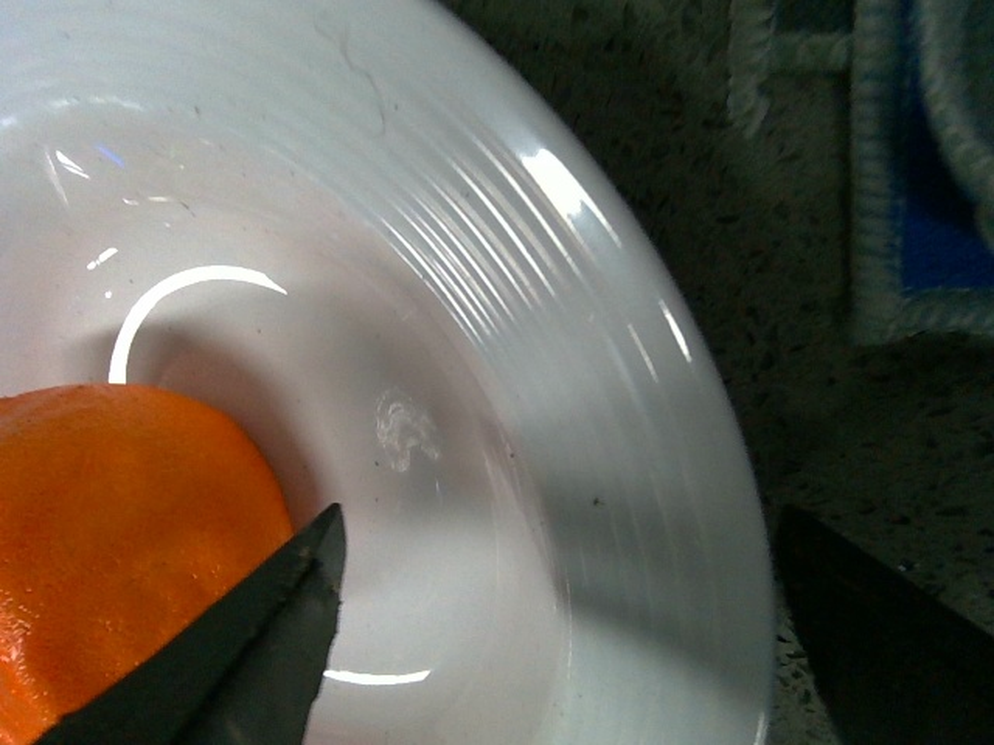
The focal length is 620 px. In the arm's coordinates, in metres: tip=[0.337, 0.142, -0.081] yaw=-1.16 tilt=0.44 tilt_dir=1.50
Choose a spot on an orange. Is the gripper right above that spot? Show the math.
Orange: pixel (143, 503)
Where the gripper would land: (546, 518)
Error right in the image ≈ -0.067 m
Error up in the image ≈ -0.003 m
Image right, in the arm's axes = (cos(yaw), sin(yaw)) = (cos(-1.16), sin(-1.16)) = (0.399, -0.917)
Image up, in the arm's axes = (-sin(yaw), cos(yaw)) = (0.917, 0.399)
Move = error right · image right + error up · image up = -0.067 · (0.399, -0.917) + (-0.003) · (0.917, 0.399) = (-0.029, 0.060) m
Target = tip + move = (0.337, 0.142) + (-0.029, 0.060) = (0.308, 0.202) m
Length of the move = √((-0.029)² + 0.060²) = 0.067 m
Lined up (within 0.02 m)? 0.067 ≥ 0.02, so no
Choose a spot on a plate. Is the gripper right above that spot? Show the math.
Plate: pixel (305, 216)
Where the gripper would land: (546, 518)
Error right in the image ≈ -0.042 m
Error up in the image ≈ 0.046 m
Image right, in the arm's axes = (cos(yaw), sin(yaw)) = (cos(-1.16), sin(-1.16)) = (0.399, -0.917)
Image up, in the arm's axes = (-sin(yaw), cos(yaw)) = (0.917, 0.399)
Move = error right · image right + error up · image up = -0.042 · (0.399, -0.917) + 0.046 · (0.917, 0.399) = (0.025, 0.057) m
Target = tip + move = (0.337, 0.142) + (0.025, 0.057) = (0.362, 0.199) m
Length of the move = √(0.025² + 0.057²) = 0.062 m
Lined up (within 0.02 m)? 0.062 ≥ 0.02, so no
